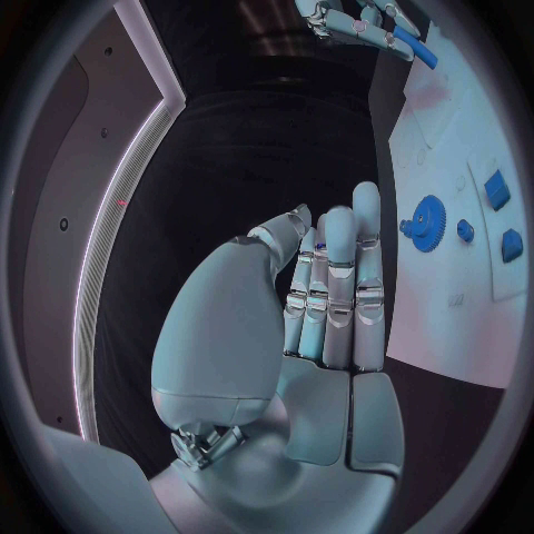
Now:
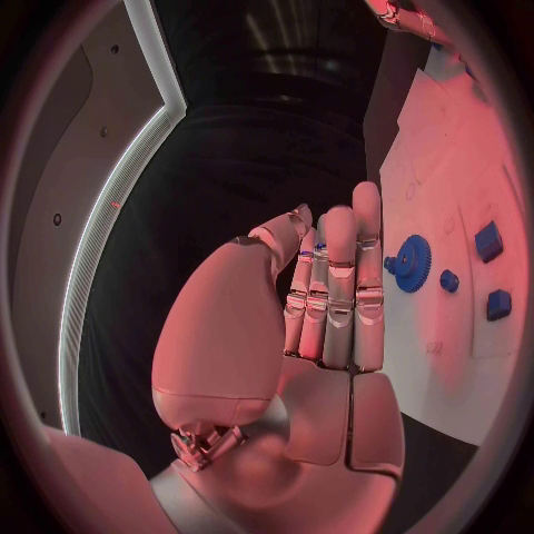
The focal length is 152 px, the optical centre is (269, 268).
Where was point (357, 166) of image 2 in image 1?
[364, 141]
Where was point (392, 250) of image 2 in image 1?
[407, 214]
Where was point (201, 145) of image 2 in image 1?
[204, 133]
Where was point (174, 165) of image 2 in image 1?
[177, 156]
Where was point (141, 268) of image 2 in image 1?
[151, 261]
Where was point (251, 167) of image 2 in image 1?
[257, 150]
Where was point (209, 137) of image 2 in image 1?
[211, 125]
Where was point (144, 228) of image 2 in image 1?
[151, 222]
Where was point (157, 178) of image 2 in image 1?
[161, 171]
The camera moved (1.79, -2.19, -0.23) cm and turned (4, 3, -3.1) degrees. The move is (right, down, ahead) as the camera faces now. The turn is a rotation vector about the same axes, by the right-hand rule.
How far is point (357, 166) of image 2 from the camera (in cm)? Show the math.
Match in image 1: (364, 141)
Lens distortion: too large to triangulate
Depth by eye ≈ 76.5 cm
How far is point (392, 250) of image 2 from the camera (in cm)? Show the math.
Match in image 1: (407, 214)
Lens distortion: too large to triangulate
Depth by eye ≈ 20.7 cm
